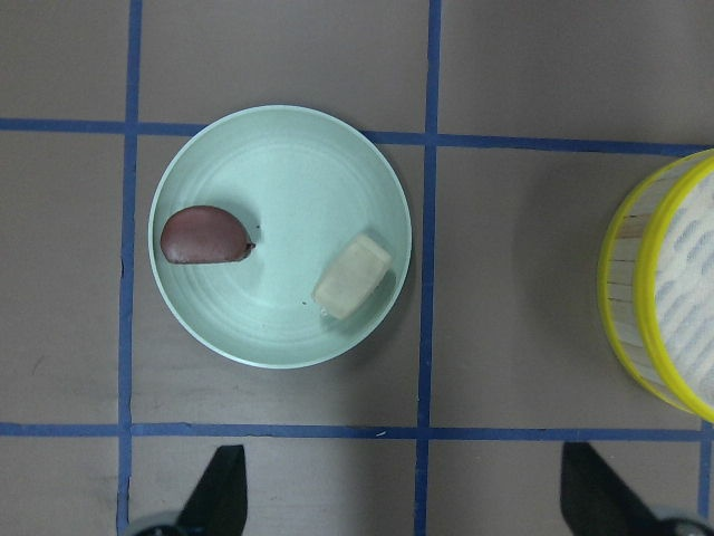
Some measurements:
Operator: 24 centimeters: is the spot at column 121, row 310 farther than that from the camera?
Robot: Yes.
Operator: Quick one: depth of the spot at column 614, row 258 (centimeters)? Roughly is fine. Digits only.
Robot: 41
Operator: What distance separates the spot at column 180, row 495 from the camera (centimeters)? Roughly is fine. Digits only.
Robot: 42
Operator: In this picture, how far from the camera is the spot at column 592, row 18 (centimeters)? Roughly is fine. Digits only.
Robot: 42
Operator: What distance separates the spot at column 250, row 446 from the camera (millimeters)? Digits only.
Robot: 420
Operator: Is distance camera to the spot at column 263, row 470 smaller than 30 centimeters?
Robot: No.
